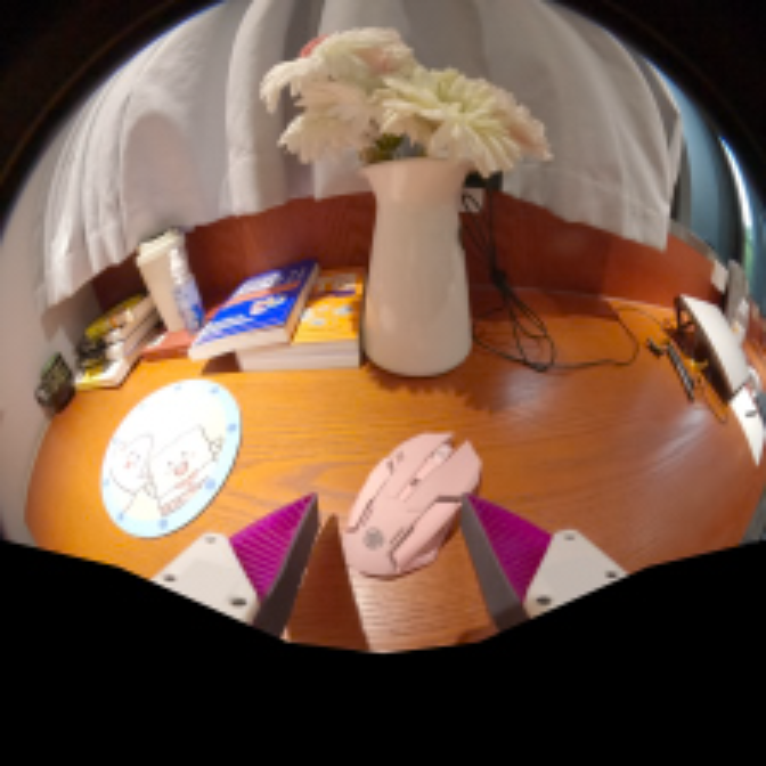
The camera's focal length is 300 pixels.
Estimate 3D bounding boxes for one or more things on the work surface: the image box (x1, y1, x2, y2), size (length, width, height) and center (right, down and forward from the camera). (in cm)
pink computer mouse: [342, 434, 482, 578], [11.6, 6.3, 4.0], [2.1, 8.3, 19.3] cm

